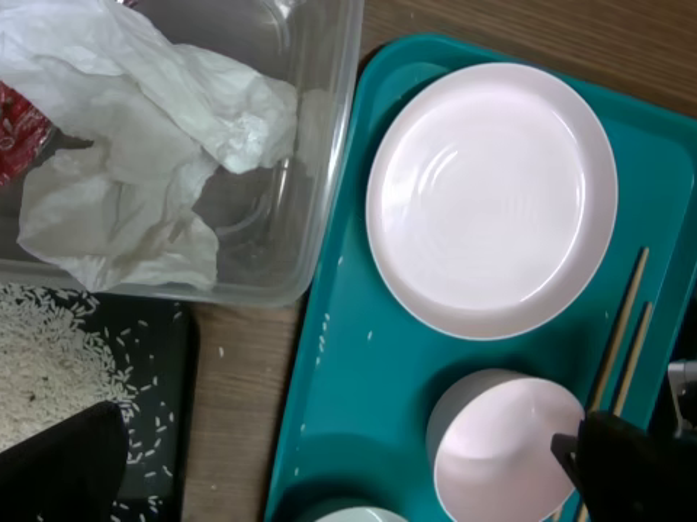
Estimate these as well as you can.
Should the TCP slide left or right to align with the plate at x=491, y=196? right
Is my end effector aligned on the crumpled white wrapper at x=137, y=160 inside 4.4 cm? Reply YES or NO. NO
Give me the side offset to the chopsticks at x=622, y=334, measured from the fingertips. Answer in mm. 215 mm to the right
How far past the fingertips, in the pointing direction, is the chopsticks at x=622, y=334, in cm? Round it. 24 cm
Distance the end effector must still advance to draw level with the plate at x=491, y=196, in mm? 249 mm
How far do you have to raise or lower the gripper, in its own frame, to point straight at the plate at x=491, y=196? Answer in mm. 32 mm down
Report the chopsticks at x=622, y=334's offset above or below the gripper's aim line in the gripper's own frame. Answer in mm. 145 mm down
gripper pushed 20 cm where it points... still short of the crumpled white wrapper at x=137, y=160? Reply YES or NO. NO
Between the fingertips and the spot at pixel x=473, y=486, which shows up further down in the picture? the spot at pixel x=473, y=486
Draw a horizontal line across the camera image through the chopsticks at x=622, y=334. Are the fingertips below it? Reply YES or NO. YES
